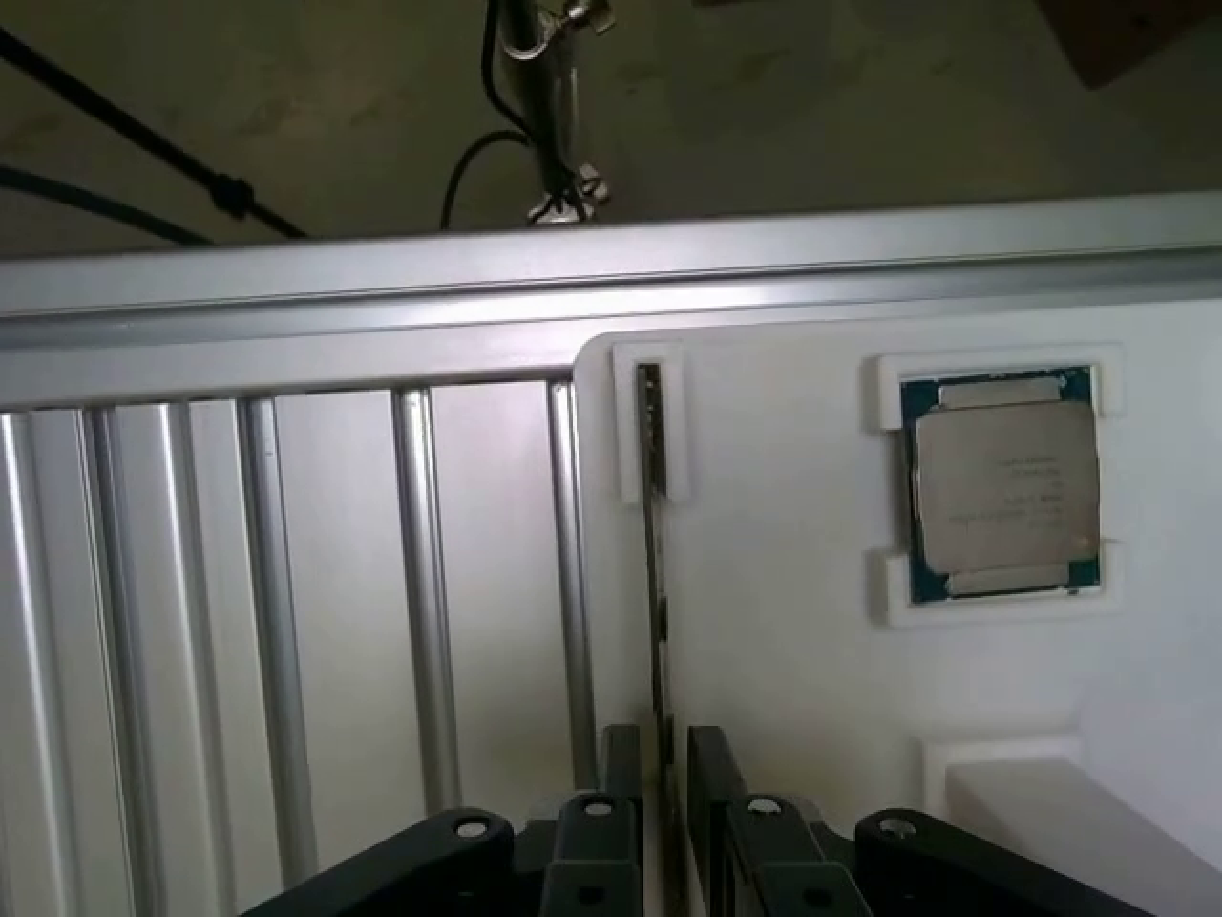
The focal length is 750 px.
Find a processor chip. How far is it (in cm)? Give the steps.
Position in the image: (1003, 453)
Edge pixels: (995, 375), (1009, 593)
Size in pixels = √((1009 - 995)² + (593 - 375)²) = 218 px
True size ≈ 5.1 cm
Depth = focal length × true size / size in pixels = 750 × 5.1 / 218 = 17.5 cm
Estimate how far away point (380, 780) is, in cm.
19.3
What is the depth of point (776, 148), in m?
1.008
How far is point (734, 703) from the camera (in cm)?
18.6
